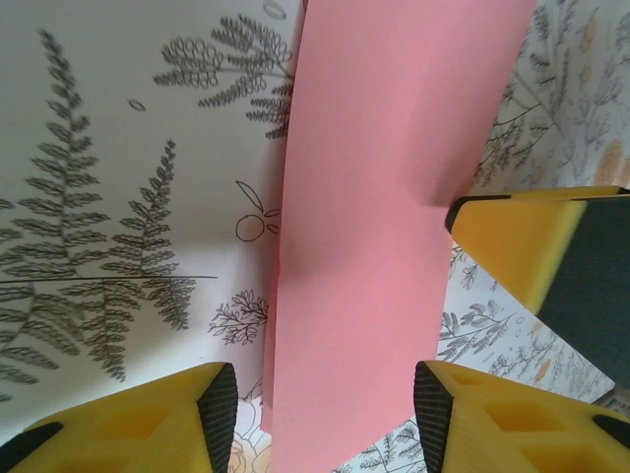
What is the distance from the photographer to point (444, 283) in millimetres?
173

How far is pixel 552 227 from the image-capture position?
10.9 centimetres

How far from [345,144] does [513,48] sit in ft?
0.292

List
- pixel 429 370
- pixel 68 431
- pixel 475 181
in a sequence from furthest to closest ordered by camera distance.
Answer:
pixel 475 181 → pixel 429 370 → pixel 68 431

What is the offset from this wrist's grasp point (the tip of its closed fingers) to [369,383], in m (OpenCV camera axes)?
(0.020, 0.028, 0.068)

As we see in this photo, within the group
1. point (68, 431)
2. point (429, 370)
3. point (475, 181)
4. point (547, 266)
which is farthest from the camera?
point (475, 181)

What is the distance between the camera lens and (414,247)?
15.2cm

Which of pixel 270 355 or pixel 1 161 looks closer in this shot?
pixel 1 161

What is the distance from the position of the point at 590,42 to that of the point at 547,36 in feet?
0.140

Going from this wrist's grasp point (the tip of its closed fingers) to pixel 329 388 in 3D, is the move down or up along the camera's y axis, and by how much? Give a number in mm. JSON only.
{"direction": "down", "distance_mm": 24}

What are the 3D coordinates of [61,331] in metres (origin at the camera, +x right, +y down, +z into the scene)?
(-0.058, 0.021, 0.086)

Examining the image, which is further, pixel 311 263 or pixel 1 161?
pixel 311 263

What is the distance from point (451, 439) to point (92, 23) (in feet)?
0.335

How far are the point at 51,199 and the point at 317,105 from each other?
0.067 metres

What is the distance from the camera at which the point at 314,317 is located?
5.16 inches

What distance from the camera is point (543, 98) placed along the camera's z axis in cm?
17.5

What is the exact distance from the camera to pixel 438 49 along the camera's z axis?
0.411 feet

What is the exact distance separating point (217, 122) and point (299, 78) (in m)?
0.026

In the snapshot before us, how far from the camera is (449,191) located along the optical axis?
0.154 metres

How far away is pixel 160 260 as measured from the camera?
94 millimetres

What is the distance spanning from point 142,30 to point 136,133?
0.81 inches

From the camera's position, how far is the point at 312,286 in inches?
4.95

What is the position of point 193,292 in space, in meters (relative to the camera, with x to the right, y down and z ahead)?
(-0.033, 0.015, 0.102)

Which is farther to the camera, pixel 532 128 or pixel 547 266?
pixel 532 128

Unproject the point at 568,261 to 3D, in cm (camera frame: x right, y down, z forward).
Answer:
(7.1, 0.7, 10.8)

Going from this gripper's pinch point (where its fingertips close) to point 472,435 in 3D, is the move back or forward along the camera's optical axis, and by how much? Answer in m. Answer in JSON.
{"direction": "back", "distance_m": 0.034}

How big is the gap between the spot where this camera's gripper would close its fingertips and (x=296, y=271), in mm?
37
